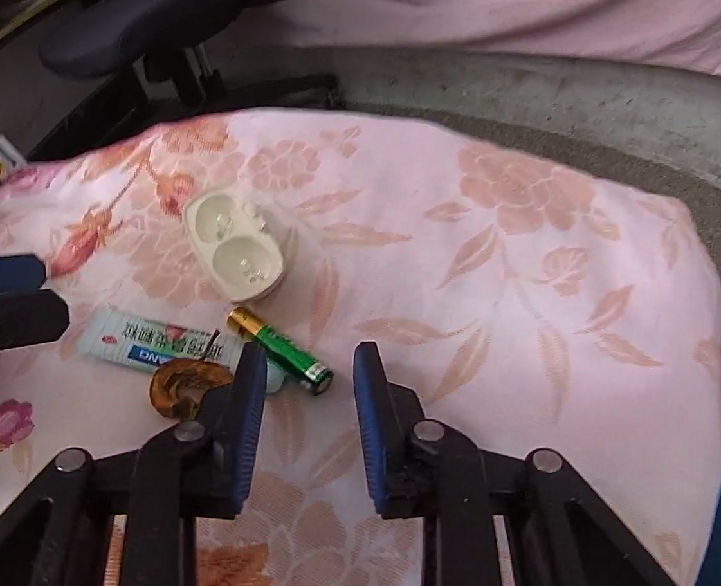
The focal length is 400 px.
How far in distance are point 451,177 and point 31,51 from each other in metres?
1.35

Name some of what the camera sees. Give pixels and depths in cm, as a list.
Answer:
- brown curled scrap (181, 390): 11.7 cm
- green battery (282, 343): 13.0 cm
- flat white sachet (159, 341): 13.0 cm
- white two-well plastic tray (236, 251): 14.5 cm
- black office chair (159, 10): 35.8 cm
- tabletop (538, 267): 13.7 cm

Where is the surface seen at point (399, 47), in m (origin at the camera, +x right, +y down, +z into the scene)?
(0.104, -0.549, 0.769)

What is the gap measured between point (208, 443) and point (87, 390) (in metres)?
0.08

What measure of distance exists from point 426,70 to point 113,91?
42.46 inches

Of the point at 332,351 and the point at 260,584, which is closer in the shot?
the point at 260,584

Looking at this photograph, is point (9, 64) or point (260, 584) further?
point (9, 64)

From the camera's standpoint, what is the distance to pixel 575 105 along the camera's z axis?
2.634 ft

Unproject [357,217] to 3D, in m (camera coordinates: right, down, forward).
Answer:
(-0.001, -0.030, 0.157)

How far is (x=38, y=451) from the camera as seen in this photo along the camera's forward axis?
0.10m

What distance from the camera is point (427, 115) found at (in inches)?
38.04

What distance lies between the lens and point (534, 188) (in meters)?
0.16

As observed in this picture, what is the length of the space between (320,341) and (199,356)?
4.3 cm

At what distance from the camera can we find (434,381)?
0.12m

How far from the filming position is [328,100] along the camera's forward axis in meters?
0.99

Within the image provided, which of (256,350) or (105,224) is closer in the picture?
(256,350)

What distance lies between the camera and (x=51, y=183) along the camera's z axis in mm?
206

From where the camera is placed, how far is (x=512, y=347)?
12.4 cm
